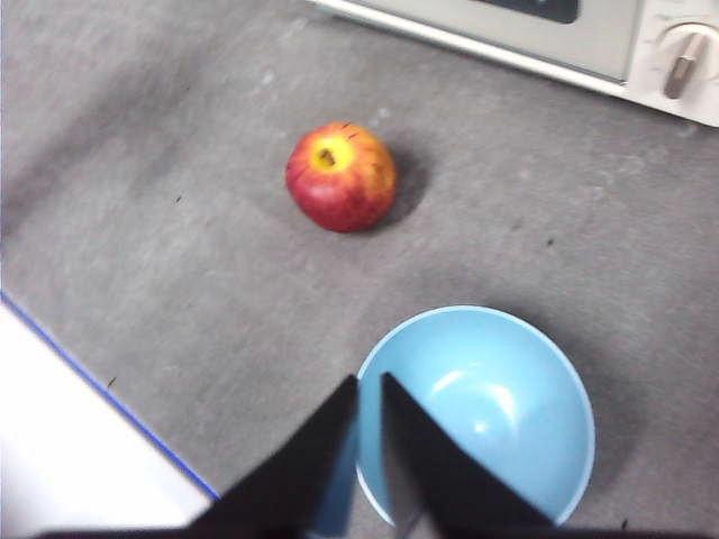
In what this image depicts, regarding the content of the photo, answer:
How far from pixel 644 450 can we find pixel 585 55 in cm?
24.0

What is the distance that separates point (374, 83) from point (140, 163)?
0.223 metres

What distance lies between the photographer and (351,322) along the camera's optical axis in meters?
0.349

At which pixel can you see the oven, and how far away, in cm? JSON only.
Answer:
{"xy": [583, 38], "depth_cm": 31.3}

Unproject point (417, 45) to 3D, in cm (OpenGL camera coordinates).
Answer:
(4.1, 18.8, -42.9)

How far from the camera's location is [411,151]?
0.390 metres

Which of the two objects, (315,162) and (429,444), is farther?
(315,162)

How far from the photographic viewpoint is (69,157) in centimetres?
49.3

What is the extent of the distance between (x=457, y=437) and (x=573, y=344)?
0.089 meters

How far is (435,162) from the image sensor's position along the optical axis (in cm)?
38.0

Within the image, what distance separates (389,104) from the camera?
16.25 inches

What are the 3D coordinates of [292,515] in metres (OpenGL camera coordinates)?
(-0.010, -0.033, -0.068)

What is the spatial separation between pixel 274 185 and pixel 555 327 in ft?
0.786

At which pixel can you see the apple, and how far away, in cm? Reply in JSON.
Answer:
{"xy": [342, 176], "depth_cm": 32.1}

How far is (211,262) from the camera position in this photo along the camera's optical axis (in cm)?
40.0

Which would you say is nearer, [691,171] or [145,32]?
[691,171]

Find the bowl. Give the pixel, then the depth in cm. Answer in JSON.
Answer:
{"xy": [476, 413], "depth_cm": 30.2}

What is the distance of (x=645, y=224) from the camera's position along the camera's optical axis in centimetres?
32.1

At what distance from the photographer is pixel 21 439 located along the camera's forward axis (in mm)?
383

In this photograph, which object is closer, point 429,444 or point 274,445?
point 429,444
